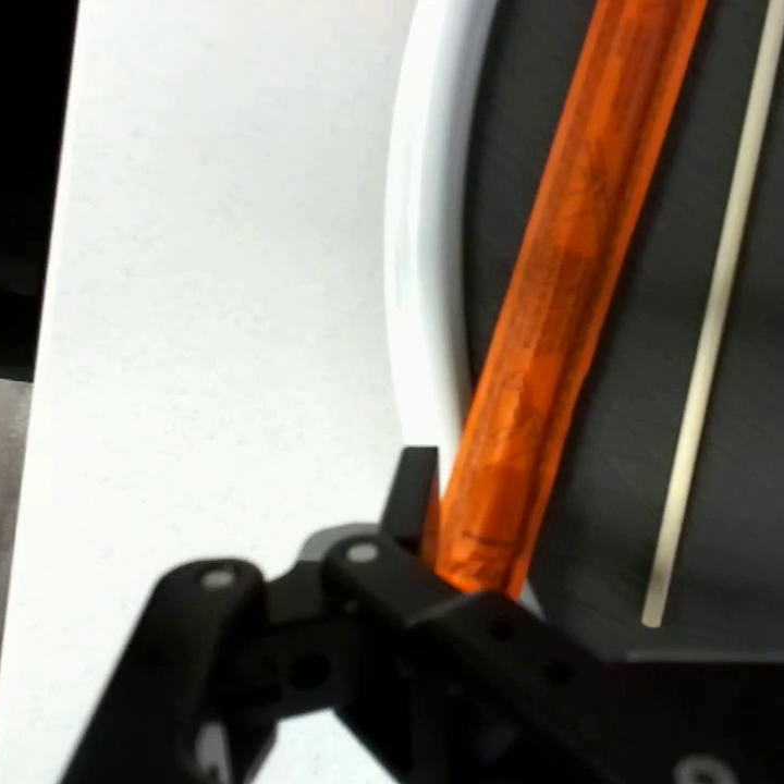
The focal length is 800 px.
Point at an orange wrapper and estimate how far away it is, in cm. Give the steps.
Position in the image: (552, 317)
Opposite edges: (512, 272), (612, 304)
Span in pixels = sqrt((612 - 512)^2 + (304 - 272)^2) = 105 px
True span: about 2.6 cm
Distance = focal length * true span / span in pixels = 800 * 2.6 / 105 = 19.8 cm
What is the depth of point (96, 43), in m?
0.20
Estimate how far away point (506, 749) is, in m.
0.08
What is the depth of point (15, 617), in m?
0.21
